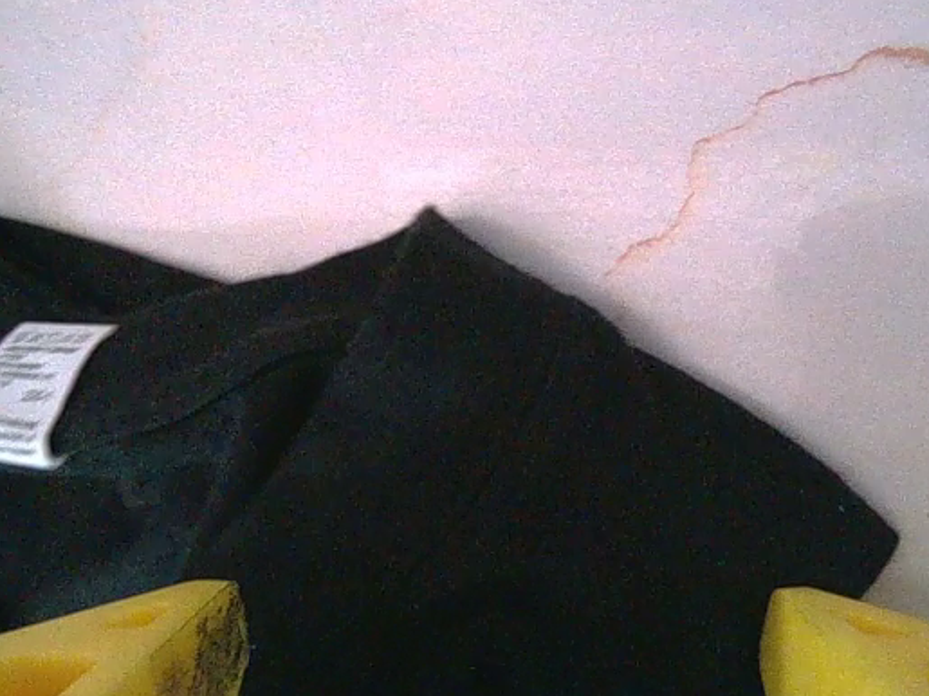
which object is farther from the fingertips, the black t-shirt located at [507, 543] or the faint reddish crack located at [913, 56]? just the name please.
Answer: the faint reddish crack
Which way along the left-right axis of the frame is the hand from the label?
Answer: right
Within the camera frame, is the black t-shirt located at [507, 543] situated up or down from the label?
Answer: down
